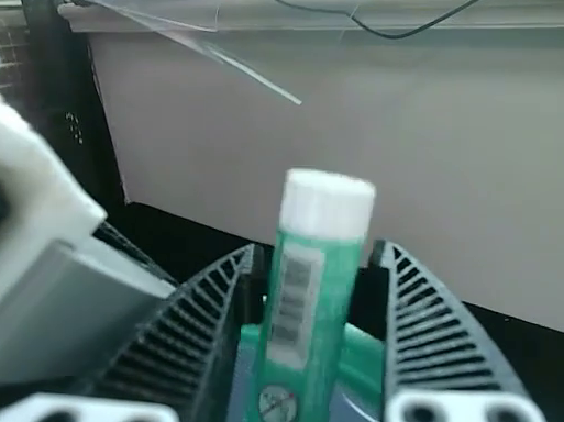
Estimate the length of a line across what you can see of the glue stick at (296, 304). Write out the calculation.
True span ≈ 1.9 cm
Endpoints: (267, 299), (346, 315)
Span in pixels = √((346 − 267)² + (315 − 299)²) = 81 px
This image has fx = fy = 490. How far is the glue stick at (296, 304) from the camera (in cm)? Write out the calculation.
Distance from the camera = focal length × true span / span in pixels = 490 × 1.9 / 81 = 11.5 cm
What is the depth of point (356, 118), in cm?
45.0
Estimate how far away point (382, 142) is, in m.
0.445
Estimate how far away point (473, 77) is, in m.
0.374
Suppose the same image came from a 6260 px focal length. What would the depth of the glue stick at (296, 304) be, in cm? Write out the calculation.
Distance from the camera = focal length × true span / span in pixels = 6260 × 1.9 / 81 = 146.8 cm
